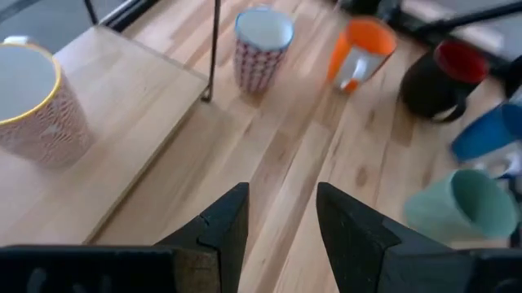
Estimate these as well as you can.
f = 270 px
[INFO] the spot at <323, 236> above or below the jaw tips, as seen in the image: Below.
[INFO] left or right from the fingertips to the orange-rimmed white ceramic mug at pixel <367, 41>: Right.
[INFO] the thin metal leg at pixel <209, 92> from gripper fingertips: 32.8 centimeters.
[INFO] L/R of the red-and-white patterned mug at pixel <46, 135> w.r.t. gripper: Left.
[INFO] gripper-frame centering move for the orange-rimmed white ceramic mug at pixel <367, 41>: 16.4 centimeters right and 7.4 centimeters up.
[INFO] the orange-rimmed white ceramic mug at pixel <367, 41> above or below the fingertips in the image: Above.
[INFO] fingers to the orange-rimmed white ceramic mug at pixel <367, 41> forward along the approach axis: 38.0 centimeters.
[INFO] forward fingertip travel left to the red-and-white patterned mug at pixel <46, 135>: 12.6 centimeters.
